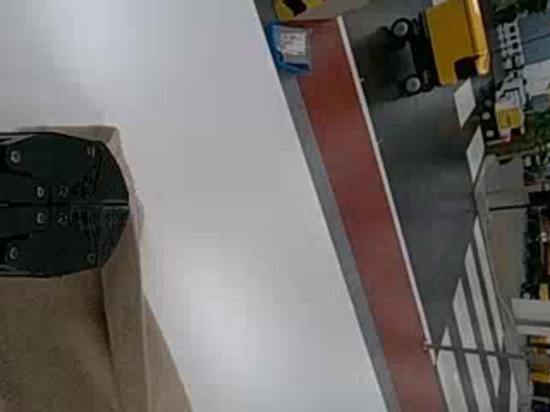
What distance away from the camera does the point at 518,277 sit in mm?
8724

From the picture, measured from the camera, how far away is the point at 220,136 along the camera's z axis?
0.422m

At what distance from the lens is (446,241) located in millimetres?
4429

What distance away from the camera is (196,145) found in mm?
392

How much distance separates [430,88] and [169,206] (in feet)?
13.207

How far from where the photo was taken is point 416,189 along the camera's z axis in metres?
3.769

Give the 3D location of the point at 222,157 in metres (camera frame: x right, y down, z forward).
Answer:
(-0.060, -0.056, 0.422)

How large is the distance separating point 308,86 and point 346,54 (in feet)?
2.452

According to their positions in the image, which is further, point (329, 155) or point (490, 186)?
point (490, 186)

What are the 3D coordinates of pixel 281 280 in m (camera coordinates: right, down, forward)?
(0.007, 0.096, 0.480)

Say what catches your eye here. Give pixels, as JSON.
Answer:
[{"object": "towel", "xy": [35, 342]}]

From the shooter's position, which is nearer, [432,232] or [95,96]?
[95,96]

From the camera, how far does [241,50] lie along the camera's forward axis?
46.5cm

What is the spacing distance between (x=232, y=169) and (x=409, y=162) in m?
3.576

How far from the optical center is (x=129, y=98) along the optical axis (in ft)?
1.091

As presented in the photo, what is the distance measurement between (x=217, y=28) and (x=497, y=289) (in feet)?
24.228

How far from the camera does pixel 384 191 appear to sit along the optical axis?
3.047 metres

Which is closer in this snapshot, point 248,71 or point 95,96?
point 95,96
